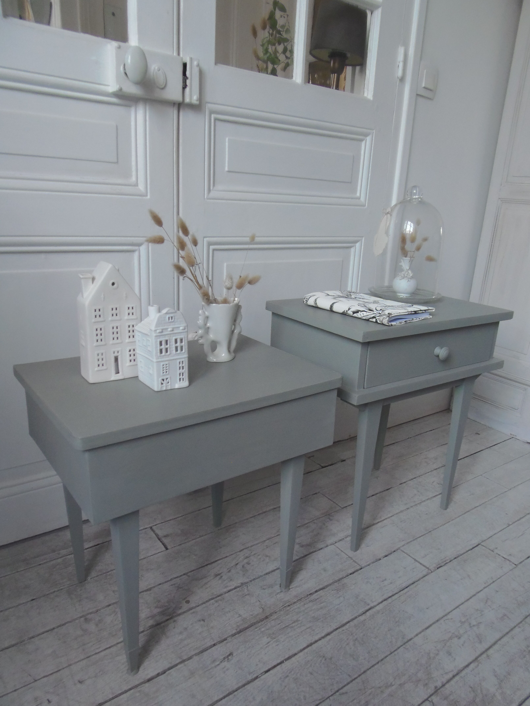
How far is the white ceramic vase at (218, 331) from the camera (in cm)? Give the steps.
Edge pixels: (220, 304), (220, 362)
Actual size ~ 11.6 cm
Size in pixels = 362 - 304 = 58 px
Focal length ~ 490 px
Depth = focal length * actual size / size in pixels = 490 * 11.6 / 58 = 98.0 cm
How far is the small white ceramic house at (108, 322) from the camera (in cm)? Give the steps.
Edge pixels: (103, 261), (110, 380)
Actual size ~ 20.5 cm
Size in pixels = sqrt((110 - 103)**2 + (380 - 261)**2) = 119 px
Depth = focal length * actual size / size in pixels = 490 * 20.5 / 119 = 84.4 cm
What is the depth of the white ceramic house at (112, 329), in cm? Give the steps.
Edge pixels: (107, 262), (107, 381)
Actual size ~ 20.4 cm
Size in pixels = 381 - 262 = 119 px
Depth = focal length * actual size / size in pixels = 490 * 20.4 / 119 = 84.0 cm
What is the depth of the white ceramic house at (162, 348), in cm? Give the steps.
Edge pixels: (156, 305), (158, 390)
Actual size ~ 14.4 cm
Size in pixels = sqrt((158 - 156)**2 + (390 - 305)**2) = 85 px
Depth = focal length * actual size / size in pixels = 490 * 14.4 / 85 = 83.0 cm
